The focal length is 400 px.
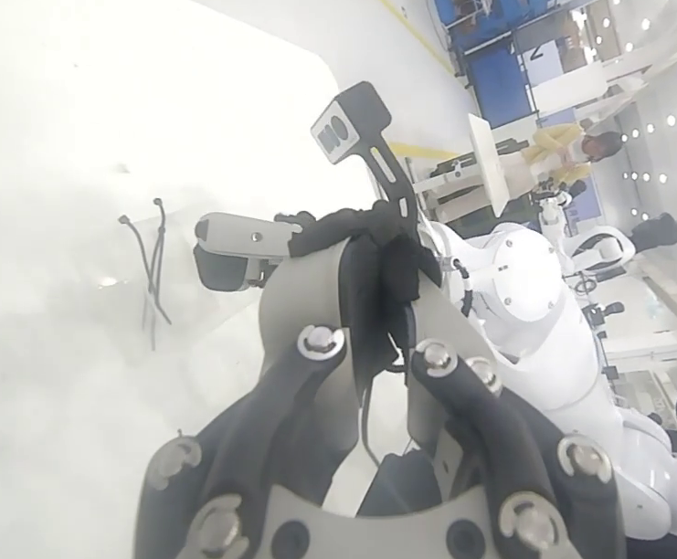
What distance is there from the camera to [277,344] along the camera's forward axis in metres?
0.115

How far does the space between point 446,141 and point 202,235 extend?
452.8 centimetres

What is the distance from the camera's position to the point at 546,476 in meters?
0.067

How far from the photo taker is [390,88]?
3.182m

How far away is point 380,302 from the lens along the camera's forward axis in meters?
0.131

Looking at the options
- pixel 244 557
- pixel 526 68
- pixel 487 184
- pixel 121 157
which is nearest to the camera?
pixel 244 557

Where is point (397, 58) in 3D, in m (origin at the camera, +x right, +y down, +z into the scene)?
(0.568, -2.049, 3.571)

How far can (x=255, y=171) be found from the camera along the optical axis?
0.480 meters

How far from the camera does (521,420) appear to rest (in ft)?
0.251

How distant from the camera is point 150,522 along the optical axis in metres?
0.072

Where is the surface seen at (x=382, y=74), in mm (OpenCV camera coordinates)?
(371, -1659, 3132)

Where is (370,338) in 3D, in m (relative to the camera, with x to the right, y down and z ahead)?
(0.011, 0.017, 0.126)

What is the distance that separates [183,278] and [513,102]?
6032mm

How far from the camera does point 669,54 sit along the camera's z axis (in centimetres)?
482.8

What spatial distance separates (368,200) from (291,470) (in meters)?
0.674

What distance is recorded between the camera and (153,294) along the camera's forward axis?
13.42 inches

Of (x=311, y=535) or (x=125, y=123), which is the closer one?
(x=311, y=535)

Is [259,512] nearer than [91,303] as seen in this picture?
Yes

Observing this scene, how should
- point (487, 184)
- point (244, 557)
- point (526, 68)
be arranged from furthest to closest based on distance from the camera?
point (526, 68) → point (487, 184) → point (244, 557)

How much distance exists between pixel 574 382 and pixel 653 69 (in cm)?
713.7

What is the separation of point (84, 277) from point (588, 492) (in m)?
0.319

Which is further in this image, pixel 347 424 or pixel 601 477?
pixel 347 424

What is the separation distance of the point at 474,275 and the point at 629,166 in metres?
7.021
